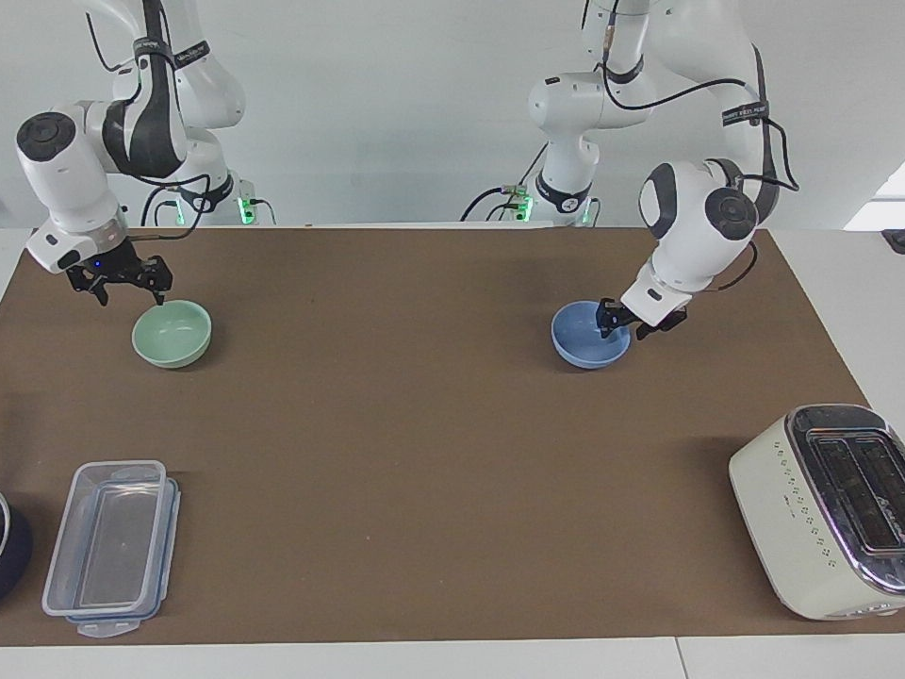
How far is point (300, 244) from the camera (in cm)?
121.5
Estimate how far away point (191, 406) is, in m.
0.99
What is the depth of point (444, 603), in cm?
81.6
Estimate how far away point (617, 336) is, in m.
1.04
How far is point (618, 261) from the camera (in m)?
1.20
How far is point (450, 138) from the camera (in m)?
1.80
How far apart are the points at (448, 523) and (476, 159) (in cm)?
132.1
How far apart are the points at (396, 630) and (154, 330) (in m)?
0.66
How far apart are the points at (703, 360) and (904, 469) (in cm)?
34.5
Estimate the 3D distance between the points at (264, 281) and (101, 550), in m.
0.55
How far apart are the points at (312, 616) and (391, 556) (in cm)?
13.7
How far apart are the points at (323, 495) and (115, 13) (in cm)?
73.9
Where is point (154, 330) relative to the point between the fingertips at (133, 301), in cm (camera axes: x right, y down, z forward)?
0.6, 4.8, 7.3
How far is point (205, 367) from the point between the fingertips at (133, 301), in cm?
16.5
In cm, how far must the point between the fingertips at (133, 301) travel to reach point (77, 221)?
23.7
